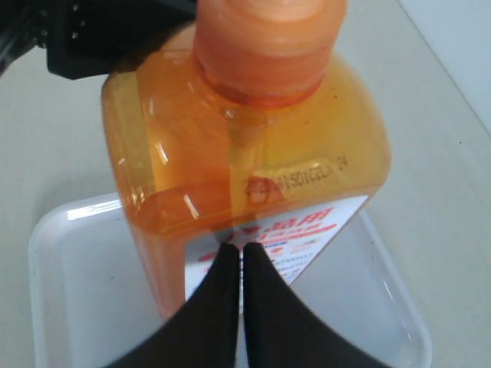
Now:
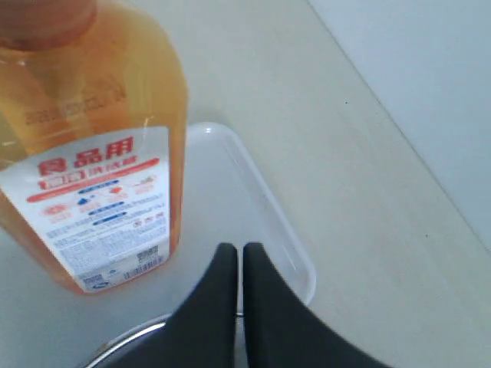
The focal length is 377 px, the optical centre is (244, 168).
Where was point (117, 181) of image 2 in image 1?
[285, 242]
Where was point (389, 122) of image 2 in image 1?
out of view
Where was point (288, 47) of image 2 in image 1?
[395, 75]
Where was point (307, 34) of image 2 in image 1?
[415, 61]
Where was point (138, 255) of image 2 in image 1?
hidden
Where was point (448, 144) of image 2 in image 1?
out of view
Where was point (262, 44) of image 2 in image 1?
[367, 70]
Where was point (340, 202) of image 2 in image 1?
[453, 257]
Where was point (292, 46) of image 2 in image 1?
[400, 74]
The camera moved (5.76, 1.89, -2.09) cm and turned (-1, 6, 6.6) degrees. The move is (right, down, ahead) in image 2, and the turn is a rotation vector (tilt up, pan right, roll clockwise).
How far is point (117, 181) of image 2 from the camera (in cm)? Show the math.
Match in image 1: (285, 242)
Lens distortion: small
With the camera's turn undone = (285, 242) rotated by (1, -6, -6.6) degrees = (253, 232)
Disparity in x = 253 − 117 = 136 px
Pixels from centre = 253 − 244 = 9 px
Depth = (focal length × move right − pixels from centre × move ahead) / disparity = (377 × 5.76 − 9 × (-2.09)) / 136 = (2171.52 − (-18.81)) / 136 = 2190.33 / 136 = 16.1 cm
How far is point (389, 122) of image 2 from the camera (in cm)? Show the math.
Match in image 1: out of view, so can't triangulate
Depth ≈ 43.1 cm
